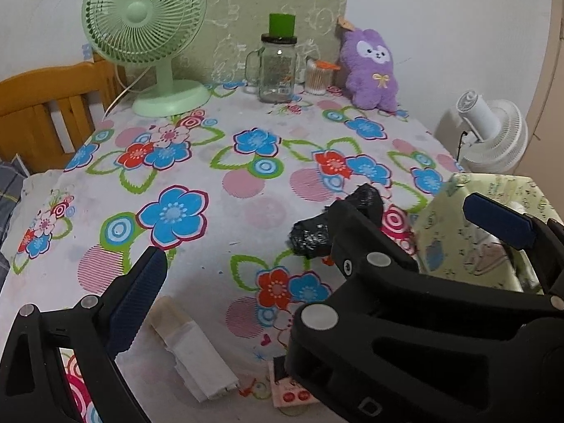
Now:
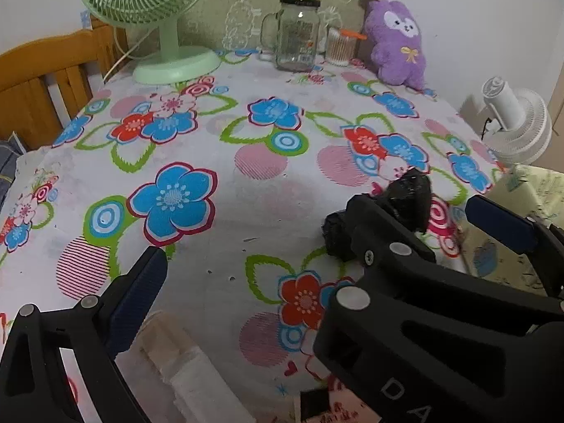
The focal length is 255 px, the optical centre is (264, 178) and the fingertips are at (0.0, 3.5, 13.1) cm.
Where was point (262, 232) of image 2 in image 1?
[243, 238]
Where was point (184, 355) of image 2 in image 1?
[183, 326]
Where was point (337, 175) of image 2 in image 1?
[306, 192]
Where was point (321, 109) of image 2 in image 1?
[296, 137]
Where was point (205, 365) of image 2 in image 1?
[199, 335]
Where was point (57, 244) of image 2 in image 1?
[77, 251]
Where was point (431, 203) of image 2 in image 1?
[387, 212]
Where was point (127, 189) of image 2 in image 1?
[135, 207]
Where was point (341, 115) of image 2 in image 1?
[313, 142]
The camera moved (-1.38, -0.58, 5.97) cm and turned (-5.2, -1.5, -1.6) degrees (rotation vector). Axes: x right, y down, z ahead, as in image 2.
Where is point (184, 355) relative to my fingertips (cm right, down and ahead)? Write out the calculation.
Match in image 1: (183, 326)
Lens distortion: too large to triangulate
Estimated depth: about 11.7 cm
Right of the camera: about -4.7 cm
Down from the camera: about 10.3 cm
Offset = (right, down, depth) - fingertips = (-4.7, 10.3, 11.7) - (0.0, 3.5, 13.1) = (-4.7, 6.8, -1.4) cm
Between the fingers? no
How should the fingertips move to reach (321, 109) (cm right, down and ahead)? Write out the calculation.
Match in image 1: (296, 137)
Lens distortion: too large to triangulate
Estimated depth: about 34.1 cm
Right of the camera: about 8.0 cm
Down from the camera: about -9.7 cm
Offset = (right, down, depth) - fingertips = (8.0, -9.7, 34.1) - (0.0, 3.5, 13.1) = (8.0, -13.2, 21.0) cm
Between the fingers? no
